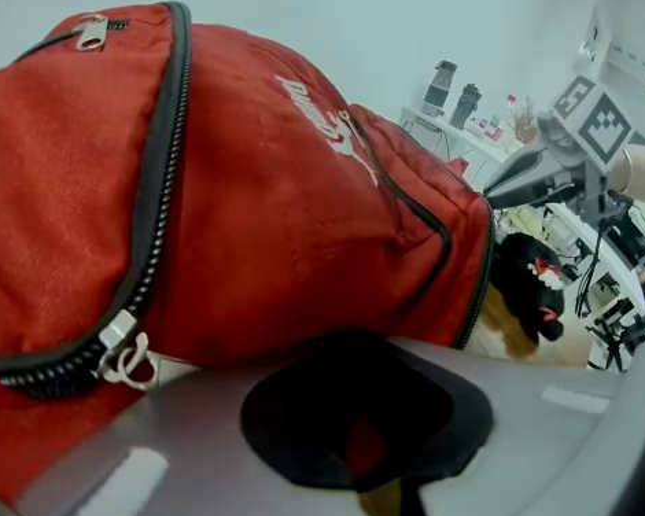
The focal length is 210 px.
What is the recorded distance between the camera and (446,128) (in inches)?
24.71

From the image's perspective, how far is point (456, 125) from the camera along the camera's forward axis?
661mm

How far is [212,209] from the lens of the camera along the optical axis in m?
0.07

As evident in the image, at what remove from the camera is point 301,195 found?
0.09 m

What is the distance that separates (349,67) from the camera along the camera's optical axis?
1.926 ft

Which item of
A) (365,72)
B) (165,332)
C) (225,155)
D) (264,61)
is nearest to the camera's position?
(165,332)

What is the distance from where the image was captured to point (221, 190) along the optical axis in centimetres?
7.6

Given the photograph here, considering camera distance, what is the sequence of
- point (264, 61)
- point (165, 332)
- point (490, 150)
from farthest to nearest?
point (490, 150) → point (264, 61) → point (165, 332)

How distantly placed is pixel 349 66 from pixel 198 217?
2.873 feet

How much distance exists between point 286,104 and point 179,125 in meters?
0.06

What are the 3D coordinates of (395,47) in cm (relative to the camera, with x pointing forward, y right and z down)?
(54.2, 26.6, -82.9)

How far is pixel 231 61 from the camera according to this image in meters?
0.09

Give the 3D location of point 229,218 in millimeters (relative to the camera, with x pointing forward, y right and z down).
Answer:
(76, -36, -14)

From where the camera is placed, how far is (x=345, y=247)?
3.88 inches

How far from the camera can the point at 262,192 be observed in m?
0.08

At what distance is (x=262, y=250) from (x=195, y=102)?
0.252 feet

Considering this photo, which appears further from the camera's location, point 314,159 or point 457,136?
point 457,136

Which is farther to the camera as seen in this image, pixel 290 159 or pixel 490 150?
pixel 490 150

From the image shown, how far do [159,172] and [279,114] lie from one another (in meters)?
0.06

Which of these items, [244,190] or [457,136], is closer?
[244,190]

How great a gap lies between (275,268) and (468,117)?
1041 mm

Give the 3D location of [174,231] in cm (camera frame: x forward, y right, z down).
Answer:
(6.8, -5.3, -0.8)

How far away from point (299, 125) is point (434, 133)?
3.018 feet
